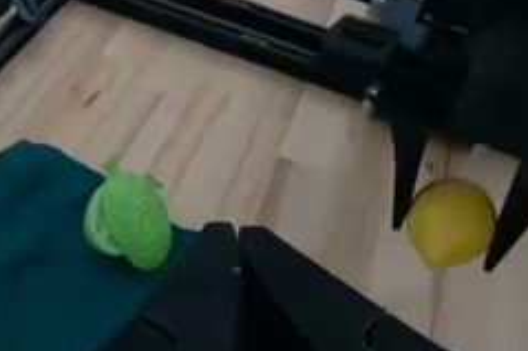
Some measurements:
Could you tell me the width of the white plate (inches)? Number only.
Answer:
No white plate in view
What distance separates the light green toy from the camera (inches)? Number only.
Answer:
18.8
